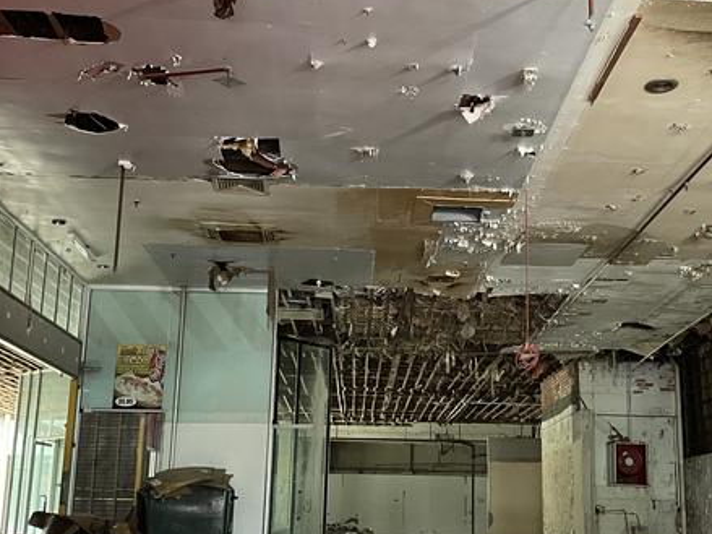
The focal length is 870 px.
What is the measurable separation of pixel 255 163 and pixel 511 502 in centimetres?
1754

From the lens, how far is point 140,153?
6105mm

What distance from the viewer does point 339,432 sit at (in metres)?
27.1

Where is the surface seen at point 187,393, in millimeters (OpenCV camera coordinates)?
(-1923, 1450, 10047)

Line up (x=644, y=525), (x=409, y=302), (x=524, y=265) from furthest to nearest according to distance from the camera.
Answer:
(x=644, y=525) > (x=409, y=302) > (x=524, y=265)

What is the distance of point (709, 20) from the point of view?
4.39 metres

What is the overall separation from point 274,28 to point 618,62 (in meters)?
1.90

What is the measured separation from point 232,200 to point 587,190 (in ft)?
9.46

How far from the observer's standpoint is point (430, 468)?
89.2ft

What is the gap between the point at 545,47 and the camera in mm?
4507

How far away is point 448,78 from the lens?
4882 mm

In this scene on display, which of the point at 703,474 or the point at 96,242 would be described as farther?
the point at 703,474

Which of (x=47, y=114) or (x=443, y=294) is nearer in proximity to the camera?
(x=47, y=114)

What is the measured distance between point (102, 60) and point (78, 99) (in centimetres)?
56

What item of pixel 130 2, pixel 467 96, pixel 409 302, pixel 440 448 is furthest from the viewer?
pixel 440 448

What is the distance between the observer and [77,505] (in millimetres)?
9565

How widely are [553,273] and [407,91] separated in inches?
177

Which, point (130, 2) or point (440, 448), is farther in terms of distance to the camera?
point (440, 448)

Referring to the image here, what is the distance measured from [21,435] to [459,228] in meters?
7.72

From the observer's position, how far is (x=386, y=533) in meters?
26.2

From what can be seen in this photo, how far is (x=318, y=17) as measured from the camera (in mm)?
4333

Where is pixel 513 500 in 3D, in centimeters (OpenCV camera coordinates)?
(400, 595, 2178)

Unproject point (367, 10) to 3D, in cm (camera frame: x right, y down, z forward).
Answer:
(6, -124, 426)
